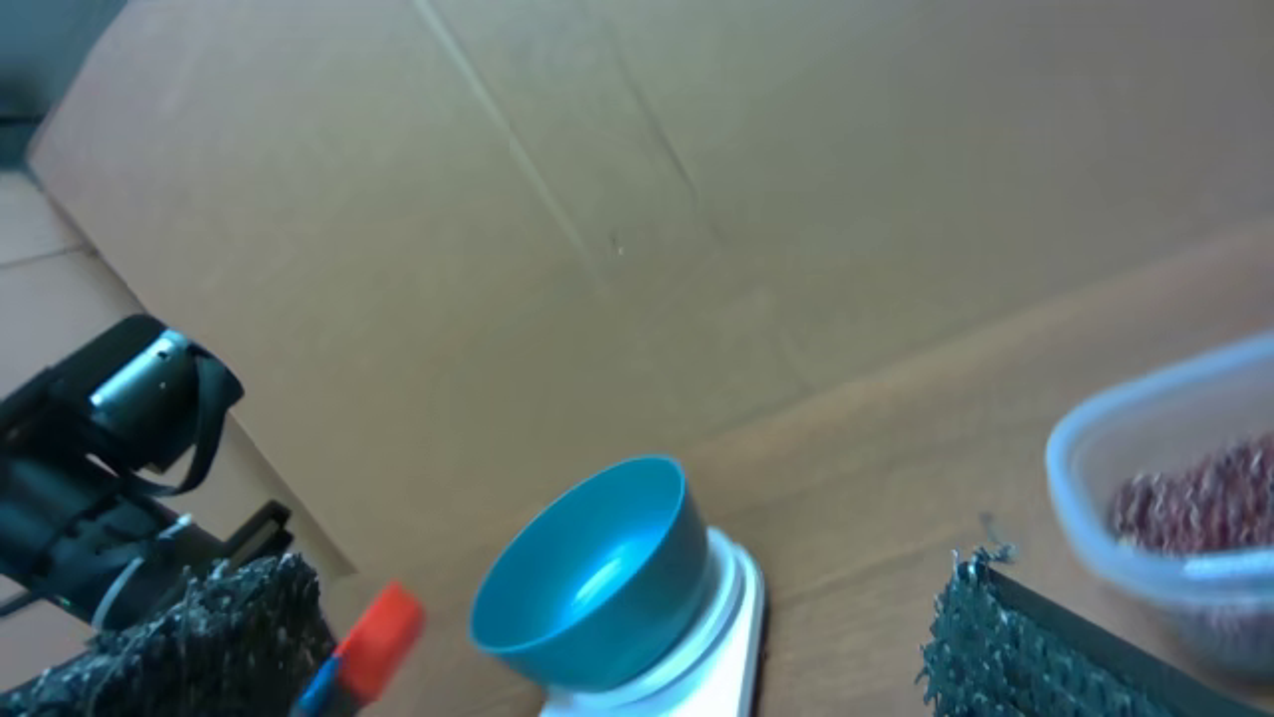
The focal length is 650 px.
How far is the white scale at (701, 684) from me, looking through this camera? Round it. 36 cm
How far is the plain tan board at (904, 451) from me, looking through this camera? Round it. 48 cm
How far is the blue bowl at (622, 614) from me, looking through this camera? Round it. 34 cm
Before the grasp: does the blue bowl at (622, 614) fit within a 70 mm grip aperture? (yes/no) no
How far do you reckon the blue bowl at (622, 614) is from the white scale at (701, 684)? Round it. 7 cm
